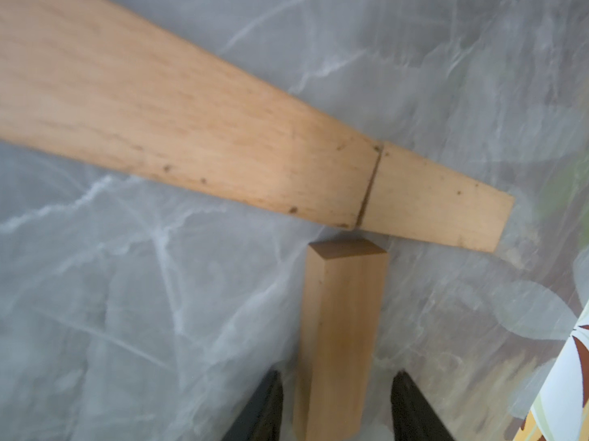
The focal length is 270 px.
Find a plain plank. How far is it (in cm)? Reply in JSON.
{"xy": [346, 267], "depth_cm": 8.3}
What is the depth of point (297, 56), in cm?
7.1
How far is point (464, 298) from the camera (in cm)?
14.8
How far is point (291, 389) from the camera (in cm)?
10.5
